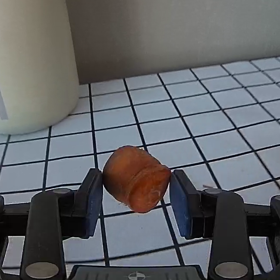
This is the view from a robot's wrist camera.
**Question:** Does the stubby orange chunk near (136,184) measure wider than 10 millimeters across?
**Answer:** yes

**Question:** the depth at the stubby orange chunk near (136,184)? (in mm) Number only.
**Answer:** 140

